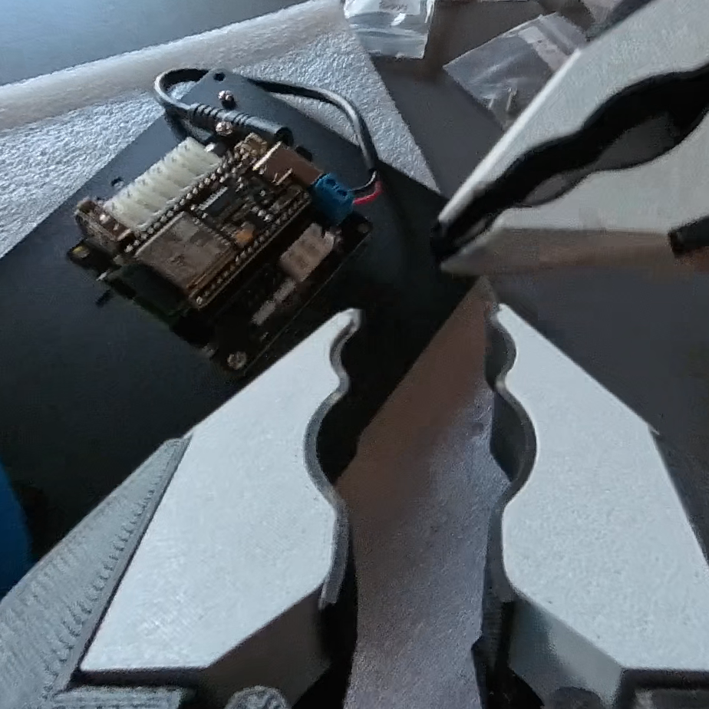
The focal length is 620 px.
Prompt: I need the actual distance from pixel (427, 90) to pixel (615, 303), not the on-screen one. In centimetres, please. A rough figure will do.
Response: About 12 centimeters.

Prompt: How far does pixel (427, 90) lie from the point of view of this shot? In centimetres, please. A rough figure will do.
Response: About 25 centimeters.

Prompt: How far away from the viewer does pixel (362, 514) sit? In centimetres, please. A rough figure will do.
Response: About 18 centimeters.

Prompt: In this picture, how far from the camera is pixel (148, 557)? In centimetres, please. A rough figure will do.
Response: About 8 centimeters.

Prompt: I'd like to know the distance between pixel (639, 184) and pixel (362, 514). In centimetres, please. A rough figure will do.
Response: About 12 centimeters.

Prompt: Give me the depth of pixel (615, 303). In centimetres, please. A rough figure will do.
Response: About 21 centimeters.

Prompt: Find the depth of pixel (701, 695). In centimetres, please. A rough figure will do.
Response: About 6 centimeters.

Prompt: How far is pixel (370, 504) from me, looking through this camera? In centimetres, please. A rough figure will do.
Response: About 19 centimeters.

